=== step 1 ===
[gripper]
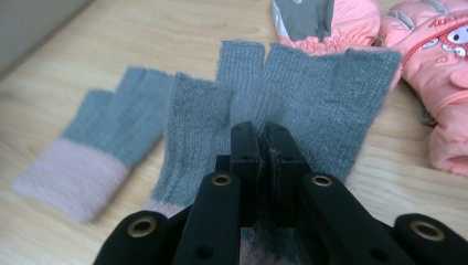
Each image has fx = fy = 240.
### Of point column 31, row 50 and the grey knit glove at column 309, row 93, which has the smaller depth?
Closer: the grey knit glove at column 309, row 93

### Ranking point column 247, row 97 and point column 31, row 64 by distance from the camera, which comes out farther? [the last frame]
It would be point column 31, row 64.

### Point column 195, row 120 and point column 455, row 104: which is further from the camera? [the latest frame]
Point column 455, row 104 lies farther out.

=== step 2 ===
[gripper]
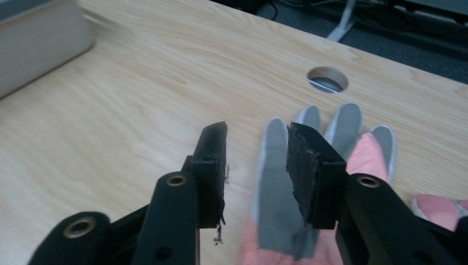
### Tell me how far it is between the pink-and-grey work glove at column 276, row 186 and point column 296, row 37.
26.2 centimeters

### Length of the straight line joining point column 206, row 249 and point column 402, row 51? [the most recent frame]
Best guess: 158.9 centimeters.

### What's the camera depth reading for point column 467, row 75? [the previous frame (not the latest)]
It's about 16.1 centimeters away.

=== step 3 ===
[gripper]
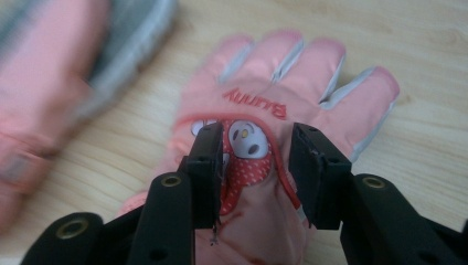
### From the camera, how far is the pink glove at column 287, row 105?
The camera is 12.1 centimeters from the pink glove at column 287, row 105.

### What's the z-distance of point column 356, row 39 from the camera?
Roughly 19.2 centimeters from the viewpoint.

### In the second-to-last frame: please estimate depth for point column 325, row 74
Depth: 30.3 centimeters.

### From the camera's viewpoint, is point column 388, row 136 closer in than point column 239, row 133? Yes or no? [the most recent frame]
No

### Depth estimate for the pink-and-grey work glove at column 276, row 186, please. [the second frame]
The depth is 17.6 centimeters.

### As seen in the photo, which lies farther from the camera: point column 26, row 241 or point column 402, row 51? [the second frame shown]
It's point column 402, row 51.

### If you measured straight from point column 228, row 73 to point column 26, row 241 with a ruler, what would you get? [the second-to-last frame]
About 25.1 centimeters apart.

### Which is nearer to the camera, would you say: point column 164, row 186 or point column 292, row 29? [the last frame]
Point column 164, row 186 sits closer.

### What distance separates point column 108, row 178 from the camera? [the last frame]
Its depth is about 15.0 centimeters.

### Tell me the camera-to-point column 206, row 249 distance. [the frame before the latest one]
Depth: 18.0 centimeters.

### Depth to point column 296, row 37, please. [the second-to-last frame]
Point column 296, row 37 sits about 35.5 centimeters away.

